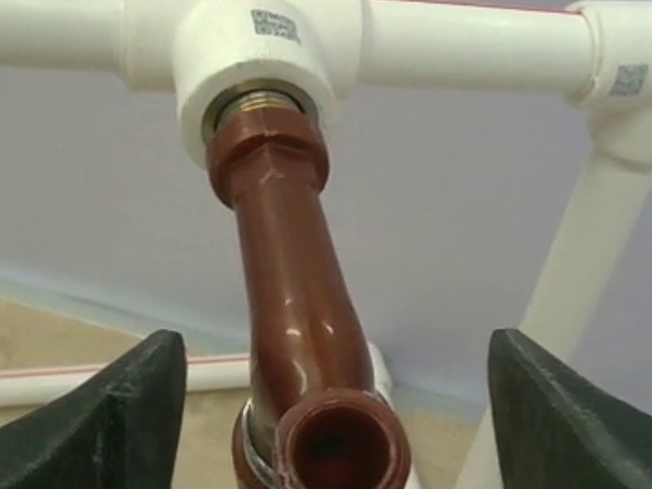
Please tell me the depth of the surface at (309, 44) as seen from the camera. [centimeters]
The camera is 19.1 cm from the surface at (309, 44).

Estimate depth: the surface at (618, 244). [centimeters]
29.0 cm from the camera.

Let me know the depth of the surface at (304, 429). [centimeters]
About 11.8 cm.

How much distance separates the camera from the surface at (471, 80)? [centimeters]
I'd say 23.0 cm.

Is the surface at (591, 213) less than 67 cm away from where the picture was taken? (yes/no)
Yes

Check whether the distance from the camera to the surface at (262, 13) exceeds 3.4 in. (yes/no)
Yes

